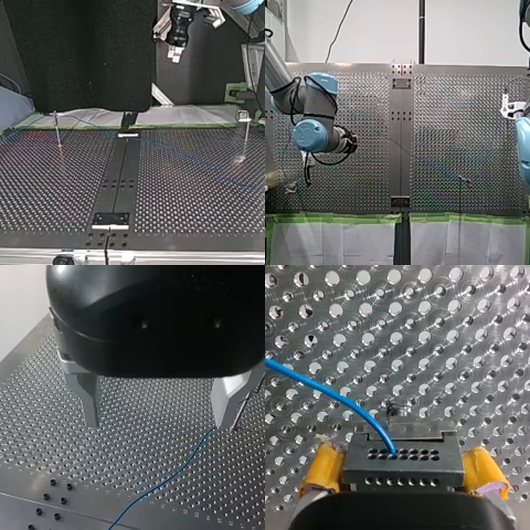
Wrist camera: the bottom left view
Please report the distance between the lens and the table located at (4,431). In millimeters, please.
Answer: 670 mm
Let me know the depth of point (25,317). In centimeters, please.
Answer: 169.9 cm
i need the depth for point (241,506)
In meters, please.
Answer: 0.610 m
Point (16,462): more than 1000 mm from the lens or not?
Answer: nope
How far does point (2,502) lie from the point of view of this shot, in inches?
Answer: 21.4 in
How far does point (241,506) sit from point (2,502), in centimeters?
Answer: 41.7 cm
